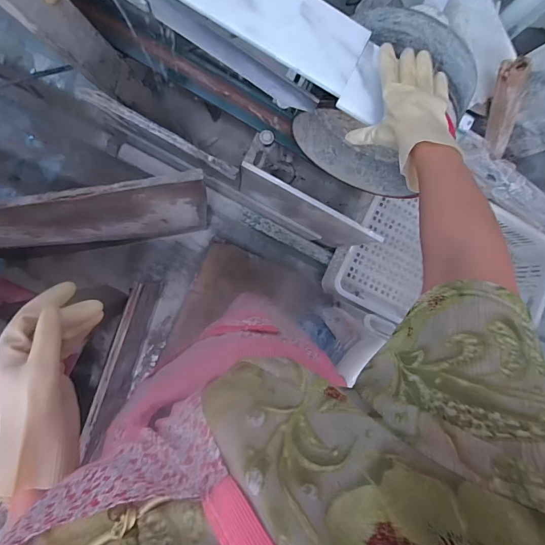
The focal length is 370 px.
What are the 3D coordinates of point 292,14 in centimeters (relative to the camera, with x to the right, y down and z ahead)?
(2.7, -33.9, 49.2)

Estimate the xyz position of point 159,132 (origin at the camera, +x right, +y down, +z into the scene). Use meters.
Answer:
(-0.193, -0.239, 0.642)

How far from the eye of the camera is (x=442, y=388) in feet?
0.687

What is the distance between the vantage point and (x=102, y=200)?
0.647m

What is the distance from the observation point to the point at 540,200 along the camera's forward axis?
3.336ft

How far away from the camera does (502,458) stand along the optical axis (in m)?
0.156

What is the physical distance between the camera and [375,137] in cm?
48.1

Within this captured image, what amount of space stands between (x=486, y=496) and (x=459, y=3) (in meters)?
0.958

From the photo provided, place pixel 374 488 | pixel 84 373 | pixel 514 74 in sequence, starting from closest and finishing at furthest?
pixel 374 488 < pixel 514 74 < pixel 84 373

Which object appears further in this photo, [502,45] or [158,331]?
[158,331]

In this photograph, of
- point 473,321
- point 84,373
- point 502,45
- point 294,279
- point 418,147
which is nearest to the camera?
point 473,321

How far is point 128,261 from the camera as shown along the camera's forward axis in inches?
46.44

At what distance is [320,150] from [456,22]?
415mm

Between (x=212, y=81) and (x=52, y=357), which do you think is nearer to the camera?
(x=52, y=357)

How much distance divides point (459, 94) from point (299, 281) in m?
0.806

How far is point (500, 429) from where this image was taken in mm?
178

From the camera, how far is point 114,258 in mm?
1166

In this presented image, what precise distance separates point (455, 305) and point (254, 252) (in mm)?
1030

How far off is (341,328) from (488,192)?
62.6 cm

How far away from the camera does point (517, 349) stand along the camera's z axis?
0.714 ft

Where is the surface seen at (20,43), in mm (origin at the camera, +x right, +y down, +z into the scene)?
(-755, -688, 1136)

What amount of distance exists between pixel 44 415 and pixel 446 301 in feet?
1.140
